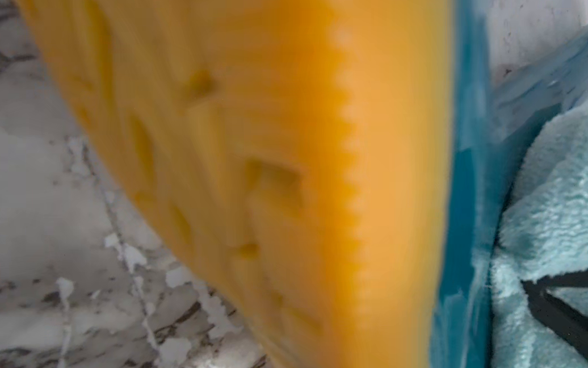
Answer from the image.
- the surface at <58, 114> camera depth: 0.112 m
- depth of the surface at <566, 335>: 0.111 m
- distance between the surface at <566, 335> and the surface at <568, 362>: 0.010 m
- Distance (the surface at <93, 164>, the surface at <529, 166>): 0.133 m
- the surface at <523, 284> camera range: 0.119 m
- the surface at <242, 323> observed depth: 0.129 m
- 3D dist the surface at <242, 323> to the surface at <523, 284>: 0.098 m
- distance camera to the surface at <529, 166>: 0.121 m
